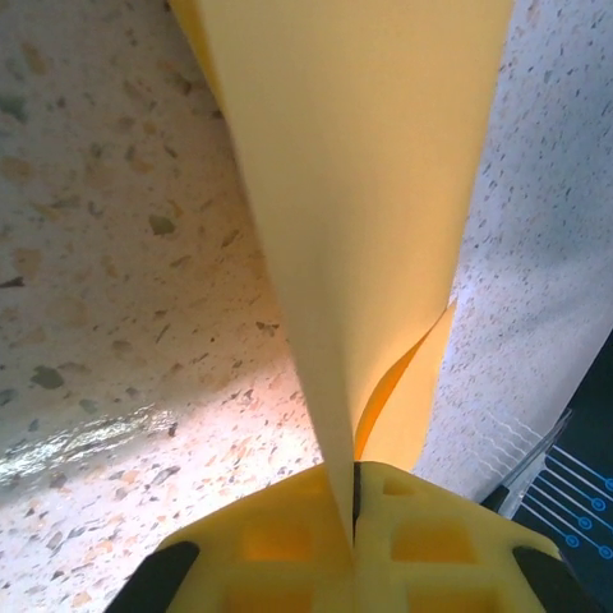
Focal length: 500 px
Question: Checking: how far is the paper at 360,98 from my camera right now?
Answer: roughly 82 mm

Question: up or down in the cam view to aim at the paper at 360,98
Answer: up

